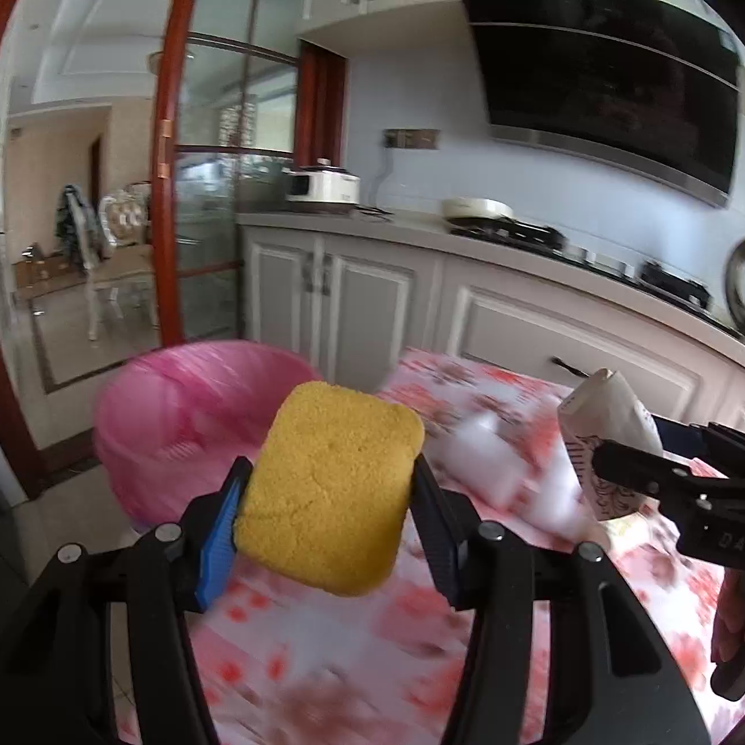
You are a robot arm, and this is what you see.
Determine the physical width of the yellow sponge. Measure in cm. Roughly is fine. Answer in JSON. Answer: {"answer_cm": 5}
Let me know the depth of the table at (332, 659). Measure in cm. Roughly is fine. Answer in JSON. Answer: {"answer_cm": 18}
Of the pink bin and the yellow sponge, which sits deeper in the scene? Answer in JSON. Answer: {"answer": "pink bin"}
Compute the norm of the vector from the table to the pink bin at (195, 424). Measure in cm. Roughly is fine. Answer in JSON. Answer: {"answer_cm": 36}
